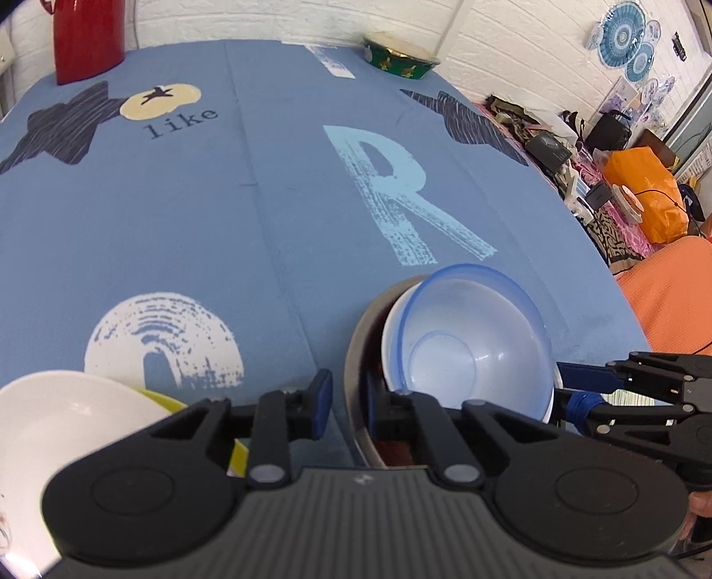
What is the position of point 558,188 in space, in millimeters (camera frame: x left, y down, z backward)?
(-461, -262, -679)

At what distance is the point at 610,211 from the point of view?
0.77m

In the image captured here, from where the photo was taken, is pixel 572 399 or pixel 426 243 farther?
pixel 426 243

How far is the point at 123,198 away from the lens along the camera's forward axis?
209 millimetres

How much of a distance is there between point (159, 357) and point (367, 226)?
187 millimetres

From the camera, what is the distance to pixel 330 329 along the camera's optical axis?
8.32 inches

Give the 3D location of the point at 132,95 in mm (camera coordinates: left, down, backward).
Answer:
(304, -259, -286)

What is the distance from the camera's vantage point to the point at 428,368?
175mm

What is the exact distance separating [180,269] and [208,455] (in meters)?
0.17

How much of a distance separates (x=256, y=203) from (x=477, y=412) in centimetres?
22.8

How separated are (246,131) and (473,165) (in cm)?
28.3

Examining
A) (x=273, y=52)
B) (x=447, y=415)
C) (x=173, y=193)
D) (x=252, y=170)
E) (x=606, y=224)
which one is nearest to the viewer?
(x=447, y=415)

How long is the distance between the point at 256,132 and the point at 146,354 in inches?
9.69

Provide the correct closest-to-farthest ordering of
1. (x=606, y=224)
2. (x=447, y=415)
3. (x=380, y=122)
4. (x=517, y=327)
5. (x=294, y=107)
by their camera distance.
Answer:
(x=447, y=415) → (x=517, y=327) → (x=294, y=107) → (x=380, y=122) → (x=606, y=224)

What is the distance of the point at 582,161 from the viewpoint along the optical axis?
0.90m

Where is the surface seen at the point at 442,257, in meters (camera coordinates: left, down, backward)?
(-0.064, -0.033, -0.280)

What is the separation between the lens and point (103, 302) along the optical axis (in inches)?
6.50

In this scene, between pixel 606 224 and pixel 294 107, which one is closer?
pixel 294 107

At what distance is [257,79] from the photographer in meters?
0.37

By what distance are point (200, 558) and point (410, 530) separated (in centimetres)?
3.4

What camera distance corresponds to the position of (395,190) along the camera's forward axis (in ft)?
1.02

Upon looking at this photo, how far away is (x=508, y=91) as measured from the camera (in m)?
0.81

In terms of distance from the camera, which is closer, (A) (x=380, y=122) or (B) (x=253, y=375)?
(B) (x=253, y=375)
